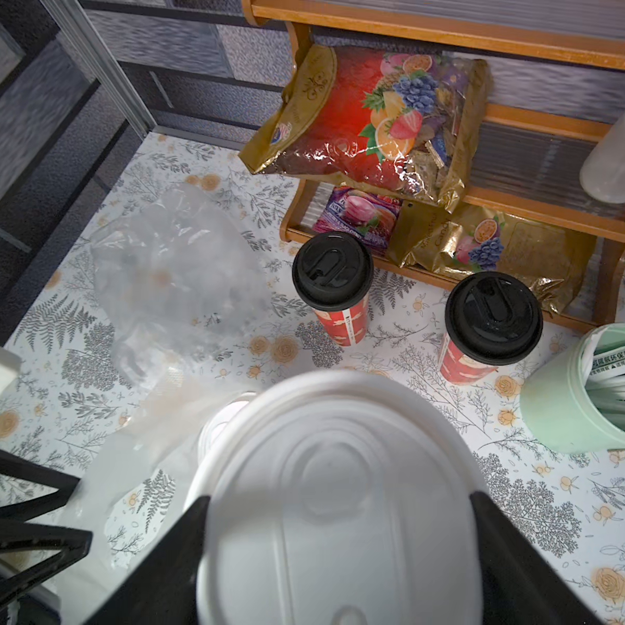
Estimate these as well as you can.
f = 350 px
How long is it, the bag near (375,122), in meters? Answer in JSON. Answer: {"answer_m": 0.233}
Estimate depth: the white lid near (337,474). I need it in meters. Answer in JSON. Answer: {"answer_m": 0.088}
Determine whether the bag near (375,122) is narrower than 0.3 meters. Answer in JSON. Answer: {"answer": true}
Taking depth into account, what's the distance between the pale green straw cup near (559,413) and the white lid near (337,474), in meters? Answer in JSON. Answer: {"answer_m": 0.373}
